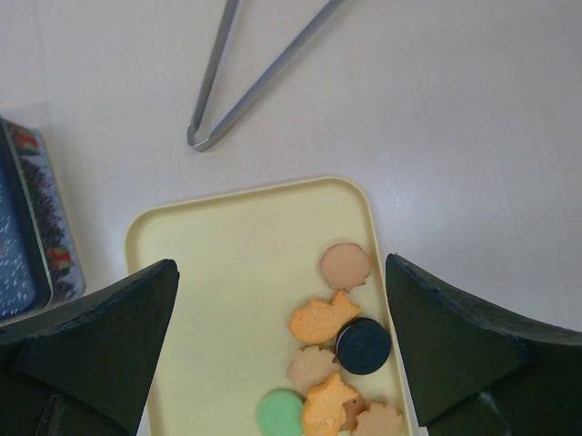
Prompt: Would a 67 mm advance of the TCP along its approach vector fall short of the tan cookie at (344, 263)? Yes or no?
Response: Yes.

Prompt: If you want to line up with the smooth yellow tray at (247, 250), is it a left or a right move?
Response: Left.

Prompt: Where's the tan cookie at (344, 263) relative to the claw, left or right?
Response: Right.

